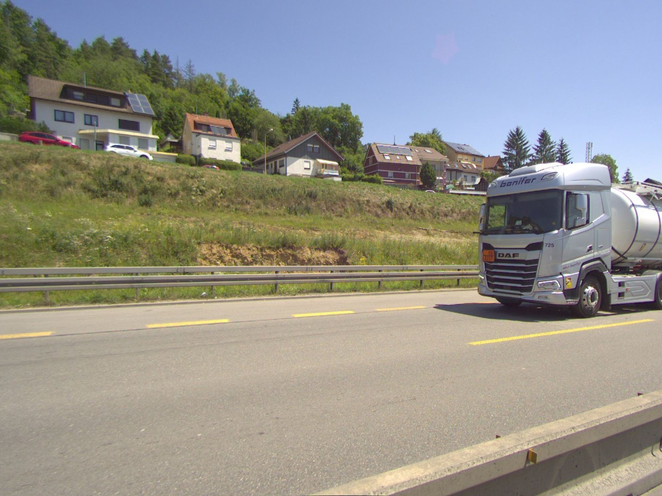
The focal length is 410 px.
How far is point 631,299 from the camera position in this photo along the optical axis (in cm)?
1225

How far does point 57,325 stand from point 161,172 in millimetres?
30302

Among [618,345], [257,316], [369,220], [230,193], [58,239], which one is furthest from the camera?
[369,220]

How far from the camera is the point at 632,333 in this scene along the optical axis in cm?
726

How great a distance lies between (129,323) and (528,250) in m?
9.20

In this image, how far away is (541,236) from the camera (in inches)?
387

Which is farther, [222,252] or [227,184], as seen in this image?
[227,184]

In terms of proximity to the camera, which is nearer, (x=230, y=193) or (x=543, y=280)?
(x=543, y=280)

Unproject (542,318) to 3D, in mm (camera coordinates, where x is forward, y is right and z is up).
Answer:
(8842, 4706, -1511)

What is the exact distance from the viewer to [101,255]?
1480 centimetres

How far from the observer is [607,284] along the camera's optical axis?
31.9ft

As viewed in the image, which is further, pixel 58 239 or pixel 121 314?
pixel 58 239

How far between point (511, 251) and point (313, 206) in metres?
32.9

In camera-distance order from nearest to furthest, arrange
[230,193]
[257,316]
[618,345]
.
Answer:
[618,345] → [257,316] → [230,193]

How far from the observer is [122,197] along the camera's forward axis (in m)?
31.4

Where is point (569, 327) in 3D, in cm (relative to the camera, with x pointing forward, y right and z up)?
(777, 467, -150)

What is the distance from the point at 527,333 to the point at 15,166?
3571 centimetres

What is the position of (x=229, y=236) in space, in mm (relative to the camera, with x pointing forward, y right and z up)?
(18647, -4588, 503)

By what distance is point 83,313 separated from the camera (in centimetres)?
904

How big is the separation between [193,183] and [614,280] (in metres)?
33.0

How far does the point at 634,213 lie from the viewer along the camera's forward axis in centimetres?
1111

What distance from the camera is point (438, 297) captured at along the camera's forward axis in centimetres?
1231

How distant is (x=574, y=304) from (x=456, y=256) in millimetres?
12047
